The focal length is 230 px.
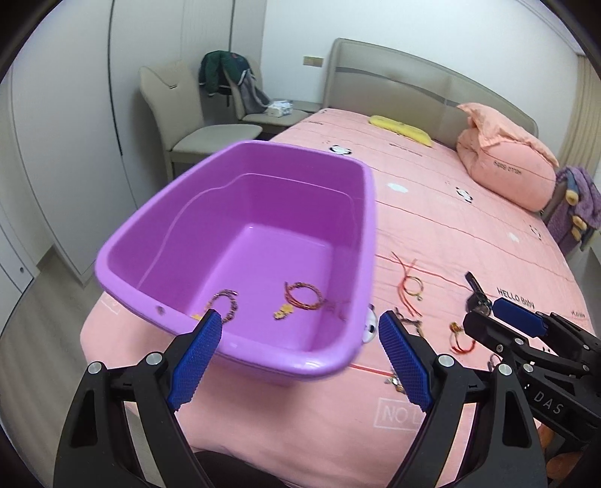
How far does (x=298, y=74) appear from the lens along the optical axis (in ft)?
5.25

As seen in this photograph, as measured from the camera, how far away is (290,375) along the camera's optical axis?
0.410ft

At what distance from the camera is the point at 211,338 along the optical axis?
0.325ft

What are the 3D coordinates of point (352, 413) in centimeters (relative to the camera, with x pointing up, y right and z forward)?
(-22.0, 6.9, 24.9)

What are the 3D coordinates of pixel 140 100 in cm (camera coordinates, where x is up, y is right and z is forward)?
(75.3, -80.8, 75.3)

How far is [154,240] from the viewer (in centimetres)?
23.4

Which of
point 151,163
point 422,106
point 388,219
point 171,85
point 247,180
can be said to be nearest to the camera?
point 247,180

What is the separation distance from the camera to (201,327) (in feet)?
0.31

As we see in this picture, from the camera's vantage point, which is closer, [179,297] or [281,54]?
[179,297]

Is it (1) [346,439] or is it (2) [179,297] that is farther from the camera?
(2) [179,297]

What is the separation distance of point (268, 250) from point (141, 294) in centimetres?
31.1

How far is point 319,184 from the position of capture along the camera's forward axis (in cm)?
40.8

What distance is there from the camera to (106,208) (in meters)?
0.84

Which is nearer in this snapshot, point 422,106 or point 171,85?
point 171,85

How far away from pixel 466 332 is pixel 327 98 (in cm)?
187.5

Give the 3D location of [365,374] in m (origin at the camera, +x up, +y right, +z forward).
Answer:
(-0.179, 0.093, 0.292)

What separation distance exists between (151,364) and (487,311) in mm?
546

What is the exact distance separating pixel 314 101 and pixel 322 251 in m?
1.84

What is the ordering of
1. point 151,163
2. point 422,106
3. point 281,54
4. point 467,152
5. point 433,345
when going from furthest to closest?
point 281,54
point 422,106
point 467,152
point 151,163
point 433,345

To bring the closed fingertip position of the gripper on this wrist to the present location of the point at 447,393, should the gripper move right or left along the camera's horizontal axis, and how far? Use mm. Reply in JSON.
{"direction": "right", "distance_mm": 47}

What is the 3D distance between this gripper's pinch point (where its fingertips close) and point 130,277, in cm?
19.6

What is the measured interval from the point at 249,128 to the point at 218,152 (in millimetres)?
903

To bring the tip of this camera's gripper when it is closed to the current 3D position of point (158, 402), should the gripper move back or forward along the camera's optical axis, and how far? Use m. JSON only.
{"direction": "back", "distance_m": 0.082}

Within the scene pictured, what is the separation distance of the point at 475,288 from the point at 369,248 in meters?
0.42

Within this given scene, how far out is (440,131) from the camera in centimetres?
137.0

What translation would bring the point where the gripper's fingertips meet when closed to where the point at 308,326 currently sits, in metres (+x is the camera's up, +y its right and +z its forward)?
(-0.081, 0.011, 0.210)

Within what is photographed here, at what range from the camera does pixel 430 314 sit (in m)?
0.38
